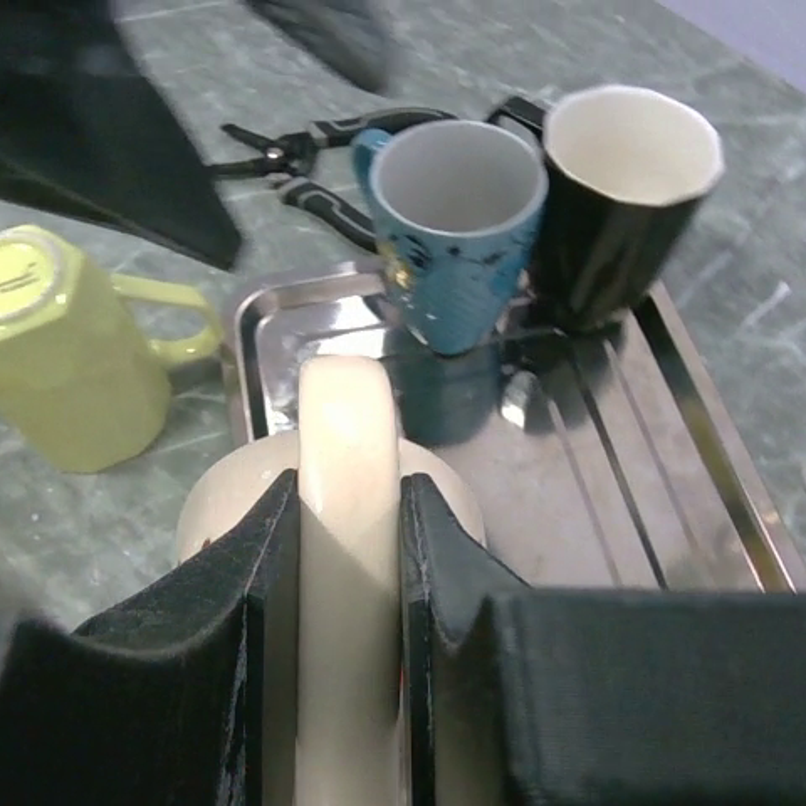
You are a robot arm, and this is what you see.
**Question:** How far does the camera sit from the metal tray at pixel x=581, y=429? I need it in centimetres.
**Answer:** Approximately 39.3 centimetres.

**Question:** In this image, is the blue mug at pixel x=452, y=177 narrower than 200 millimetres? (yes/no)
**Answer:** Yes.

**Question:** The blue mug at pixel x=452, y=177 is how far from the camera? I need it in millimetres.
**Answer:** The blue mug at pixel x=452, y=177 sits about 373 millimetres away.

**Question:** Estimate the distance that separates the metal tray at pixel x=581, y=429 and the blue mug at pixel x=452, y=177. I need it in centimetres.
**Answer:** Best guess: 14.9 centimetres.

